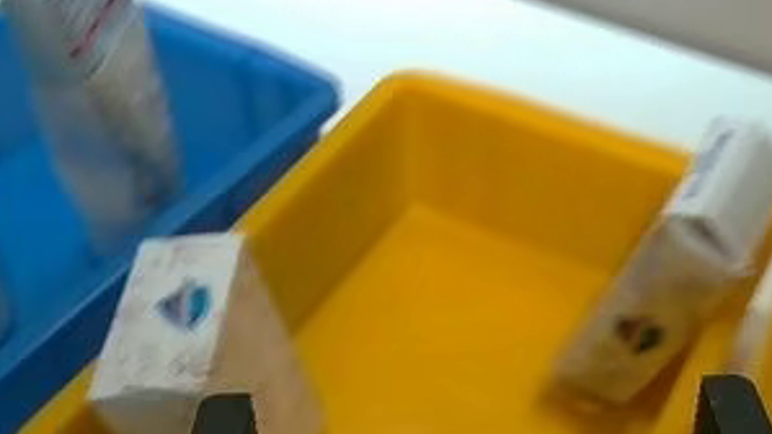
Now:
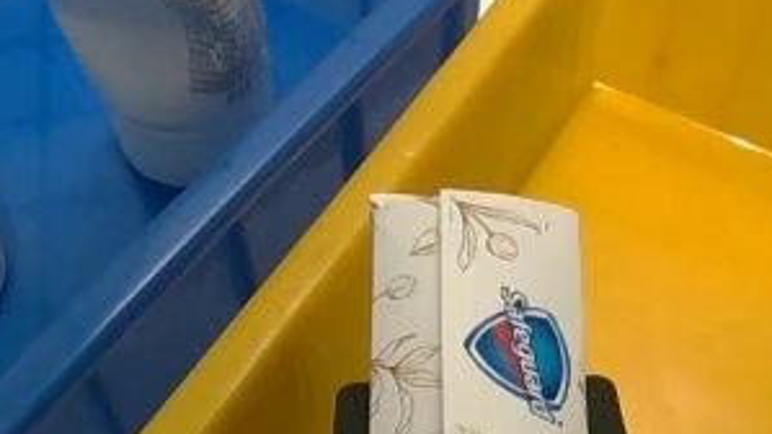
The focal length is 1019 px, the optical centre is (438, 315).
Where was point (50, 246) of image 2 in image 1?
[41, 307]
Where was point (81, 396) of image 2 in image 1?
[54, 365]
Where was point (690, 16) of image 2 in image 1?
[454, 156]
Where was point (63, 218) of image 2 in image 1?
[50, 290]
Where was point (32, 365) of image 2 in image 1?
[27, 338]
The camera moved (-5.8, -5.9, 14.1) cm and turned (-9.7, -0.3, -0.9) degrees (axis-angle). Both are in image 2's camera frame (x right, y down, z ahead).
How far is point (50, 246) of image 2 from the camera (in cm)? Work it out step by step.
Same point in image 1: (41, 307)
Lens distortion: small
Without the rotation = (41, 307) rotated by (9.7, 0.3, 0.9) degrees = (42, 126)
Parallax in y = 126 - 246 = -120 px
Pixels from centre = 126 - 315 = -189 px
Depth = (focal length × move down - pixels from centre × move ahead) / parallax = (1019 × (-5.9) - (-189) × 14.1) / (-120) = (-6012.1 - (-2664.9)) / (-120) = -3347.2 / (-120) = 27.9 cm
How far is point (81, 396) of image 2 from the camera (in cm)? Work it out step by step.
Same point in image 1: (54, 365)
Lens distortion: small
Without the rotation = (54, 365) rotated by (9.7, 0.3, 0.9) degrees = (58, 186)
Parallax in y = 186 - 396 = -210 px
Pixels from centre = 186 - 315 = -129 px
Depth = (focal length × move down - pixels from centre × move ahead) / parallax = (1019 × (-5.9) - (-129) × 14.1) / (-210) = (-6012.1 - (-1818.9)) / (-210) = -4193.2 / (-210) = 20.0 cm
